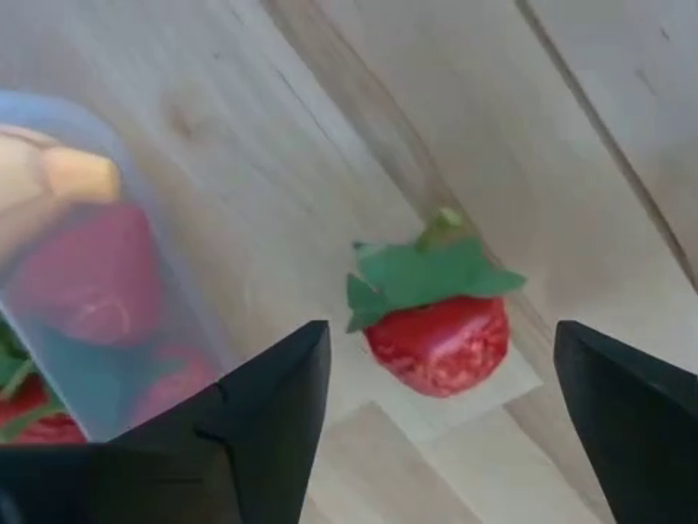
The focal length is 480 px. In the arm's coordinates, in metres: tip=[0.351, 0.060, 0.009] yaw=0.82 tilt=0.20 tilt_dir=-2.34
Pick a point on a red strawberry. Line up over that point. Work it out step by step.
Red strawberry: pixel (435, 347)
Spot straight below the gripper: (458, 341)
Error right in the picture: about -0.003 m
Error up in the picture: about 0.005 m
Picture right, in the arm's axes = (cos(yaw), sin(yaw)) = (cos(0.82), sin(0.82)) = (0.682, 0.731)
Picture up, in the arm's axes = (-sin(yaw), cos(yaw)) = (-0.731, 0.682)
Move = error right * picture right + error up * picture up = -0.003 * (0.682, 0.731) + 0.005 * (-0.731, 0.682) = (-0.006, 0.001) m
Target = tip + move = (0.351, 0.060) + (-0.006, 0.001) = (0.345, 0.061) m
Distance to move = sqrt((-0.006)^2 + 0.001^2) = 0.006 m
Already lined up (within 0.02 m)? 0.006 < 0.02, so yes
